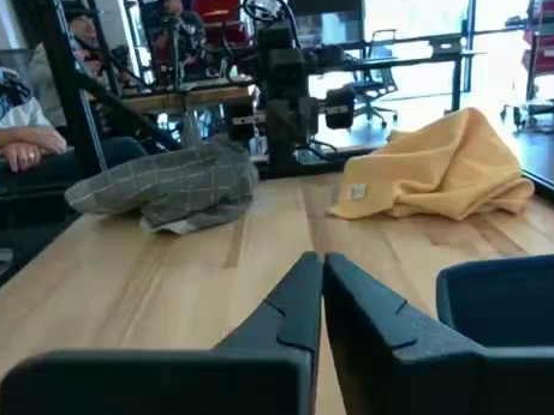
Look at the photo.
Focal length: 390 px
### please estimate depth for pixel 343,120
Report lengths in m. No need to be exact.
0.55 m.

### Tell me how far into the scene pixel 349,270 sits, measured from the camera. Report lengths in m. No need to be exact.
0.09 m.

### Could you figure out which of pixel 399,336 and pixel 417,167 is farther away?
Pixel 417,167.

### Which one is more distant from the lens: pixel 363,179 or pixel 290,365?
Pixel 363,179.

### Is pixel 299,164 at less than 0.3 m from the camera?
No.

### Give an estimate of the distance between pixel 417,167 and pixel 299,164. Report lengths in m. No need to be exact.
0.20 m.

### Using depth, how far is pixel 363,179 from pixel 349,270 (m)? No need to be exact.
0.41 m.

